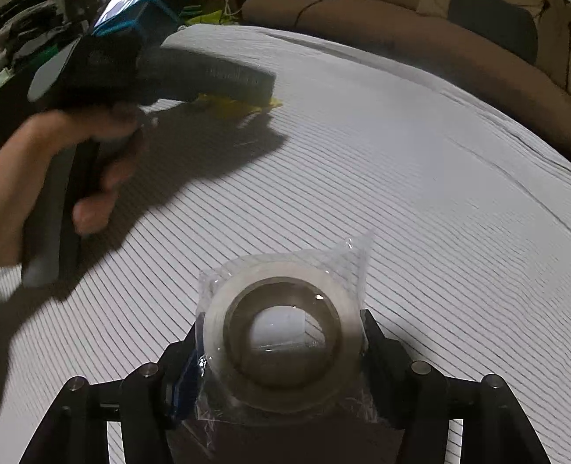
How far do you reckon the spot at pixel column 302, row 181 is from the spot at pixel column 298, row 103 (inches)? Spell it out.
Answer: Four inches.
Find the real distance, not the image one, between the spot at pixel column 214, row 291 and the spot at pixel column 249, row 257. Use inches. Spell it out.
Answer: One inch.
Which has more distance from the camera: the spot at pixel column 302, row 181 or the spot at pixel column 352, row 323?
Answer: The spot at pixel column 302, row 181.
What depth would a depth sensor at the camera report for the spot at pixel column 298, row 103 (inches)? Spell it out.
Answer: Nine inches.
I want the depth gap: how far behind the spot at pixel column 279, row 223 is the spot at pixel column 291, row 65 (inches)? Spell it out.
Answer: Five inches.
